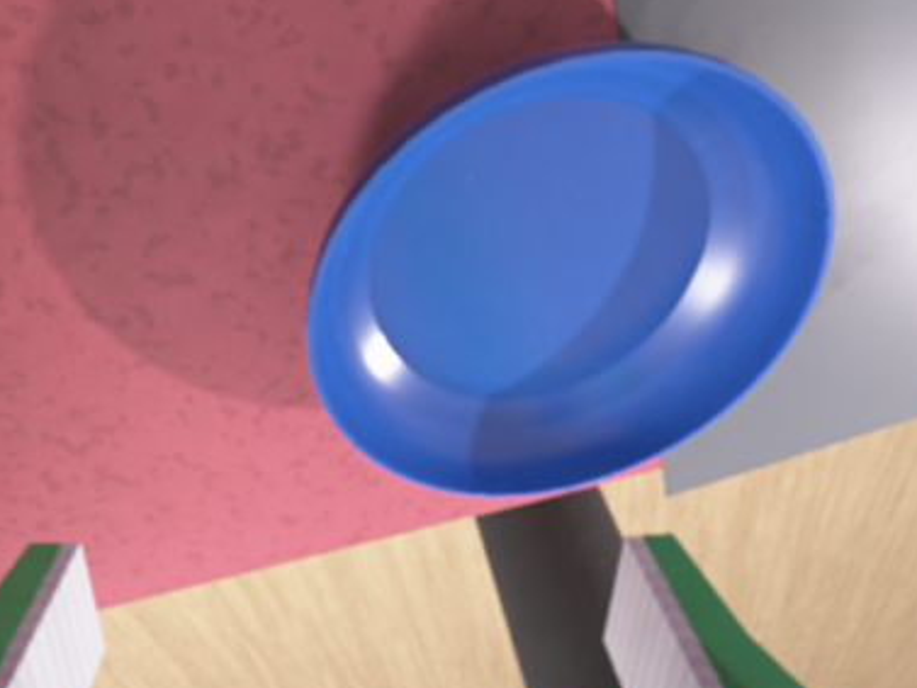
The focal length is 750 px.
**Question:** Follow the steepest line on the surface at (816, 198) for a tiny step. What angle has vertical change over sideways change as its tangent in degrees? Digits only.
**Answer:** 82

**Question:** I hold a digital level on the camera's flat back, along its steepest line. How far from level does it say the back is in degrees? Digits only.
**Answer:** 41

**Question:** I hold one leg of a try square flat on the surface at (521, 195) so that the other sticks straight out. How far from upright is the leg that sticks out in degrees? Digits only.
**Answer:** 0

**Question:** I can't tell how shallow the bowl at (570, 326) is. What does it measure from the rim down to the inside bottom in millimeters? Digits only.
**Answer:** 26

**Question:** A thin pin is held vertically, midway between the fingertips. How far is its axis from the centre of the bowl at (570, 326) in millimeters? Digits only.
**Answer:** 68

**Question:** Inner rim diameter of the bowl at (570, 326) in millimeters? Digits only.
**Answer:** 130

